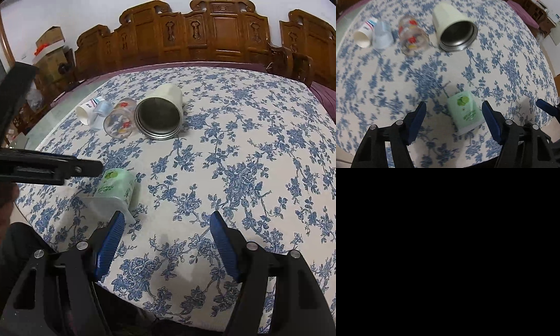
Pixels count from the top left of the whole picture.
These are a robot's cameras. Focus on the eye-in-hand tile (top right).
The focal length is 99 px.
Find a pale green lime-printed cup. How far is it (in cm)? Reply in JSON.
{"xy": [465, 111], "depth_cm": 14.4}
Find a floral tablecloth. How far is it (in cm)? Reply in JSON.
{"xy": [503, 58], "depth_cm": 26.6}
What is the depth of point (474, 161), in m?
0.15
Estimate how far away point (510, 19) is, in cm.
38.8
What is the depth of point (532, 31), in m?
0.84
